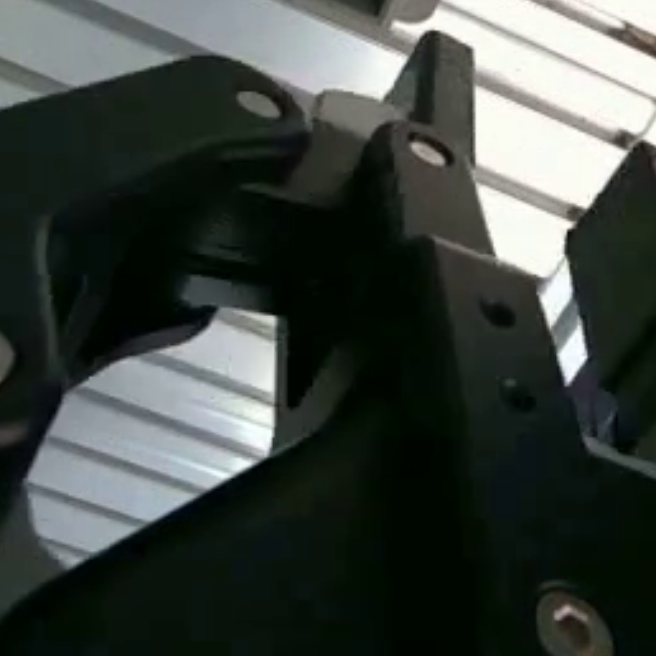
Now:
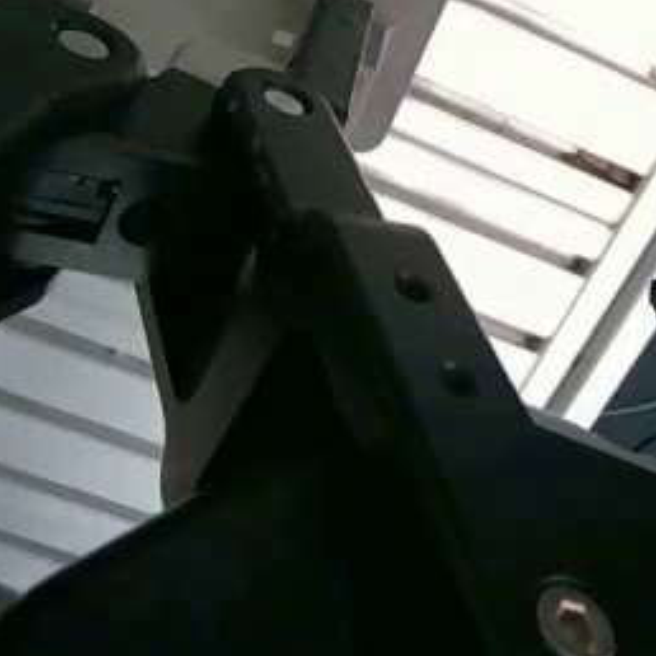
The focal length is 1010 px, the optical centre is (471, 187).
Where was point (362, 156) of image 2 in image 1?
[413, 28]
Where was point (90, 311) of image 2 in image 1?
hidden
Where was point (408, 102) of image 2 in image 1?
out of view
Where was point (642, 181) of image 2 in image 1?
out of view
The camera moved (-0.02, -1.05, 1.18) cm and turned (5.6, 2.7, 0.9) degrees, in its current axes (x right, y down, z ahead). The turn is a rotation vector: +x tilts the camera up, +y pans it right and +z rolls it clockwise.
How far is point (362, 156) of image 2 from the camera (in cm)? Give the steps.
Same point in image 1: (413, 28)
Lens distortion: small
Corrected for the turn = (413, 28) rotated by (-5.6, -2.7, -0.9) degrees = (364, 129)
Shift in y = 129 - 156 = -27 px
Pixels from centre = 129 - 187 = -58 px
Depth = (focal length * move down - pixels from centre * move ahead) / shift = (1010 * (-1.05) - (-58) * 1.18) / (-27) = (-1060.5 - (-68.44)) / (-27) = -992.06 / (-27) = 36.7 cm
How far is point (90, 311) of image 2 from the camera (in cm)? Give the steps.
Same point in image 1: hidden, so can't triangulate
Depth by eye: about 39.7 cm
